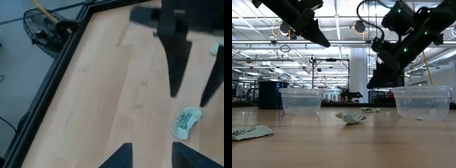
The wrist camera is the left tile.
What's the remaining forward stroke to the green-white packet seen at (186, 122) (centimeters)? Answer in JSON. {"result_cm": 19.6}
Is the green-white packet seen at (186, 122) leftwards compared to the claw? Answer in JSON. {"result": false}
